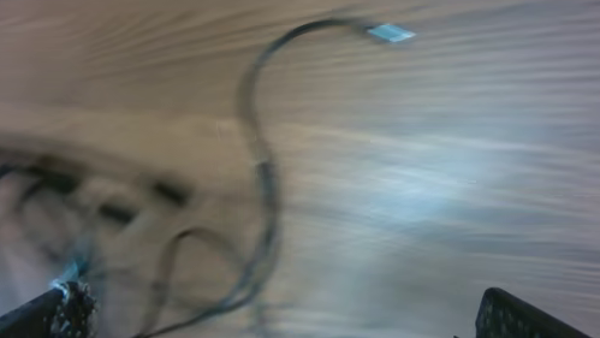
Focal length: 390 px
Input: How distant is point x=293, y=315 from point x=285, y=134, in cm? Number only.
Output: 16.9
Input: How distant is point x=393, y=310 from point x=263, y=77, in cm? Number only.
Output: 24.8
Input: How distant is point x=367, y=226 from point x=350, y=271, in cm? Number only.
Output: 4.2
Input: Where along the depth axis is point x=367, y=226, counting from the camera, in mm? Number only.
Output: 345
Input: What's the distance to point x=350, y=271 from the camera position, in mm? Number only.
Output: 345
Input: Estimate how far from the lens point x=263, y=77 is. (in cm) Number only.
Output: 39.2
